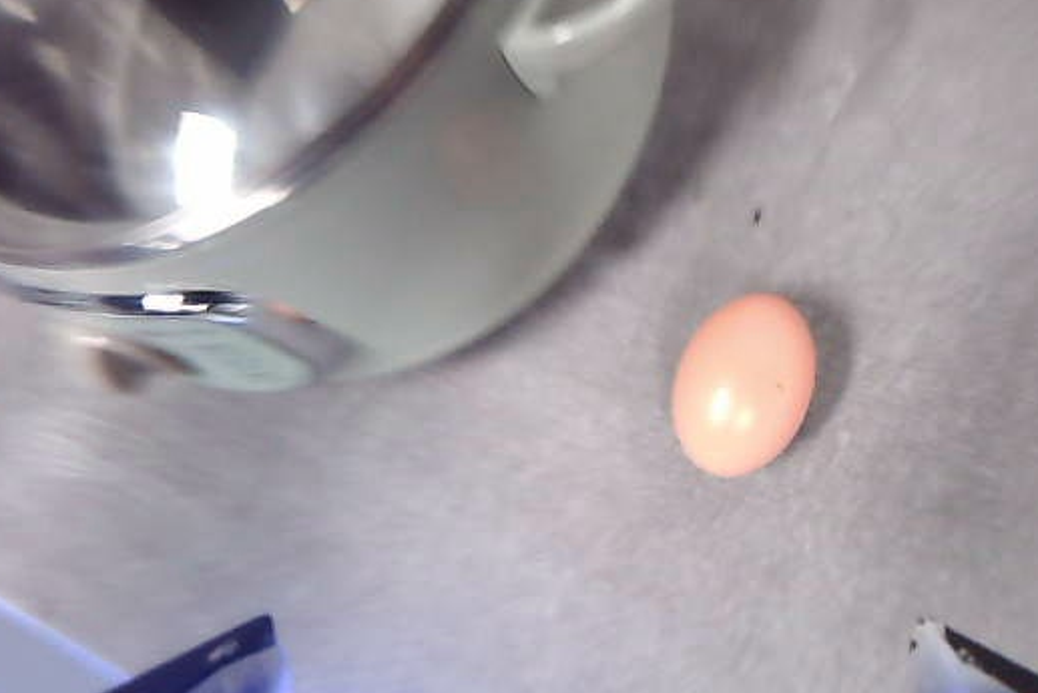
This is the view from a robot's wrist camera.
**How far should the jaws open to grab the egg?**
It's about 42 mm across.

**Which is further into the scene, the lid or the egg?**
The lid is deeper.

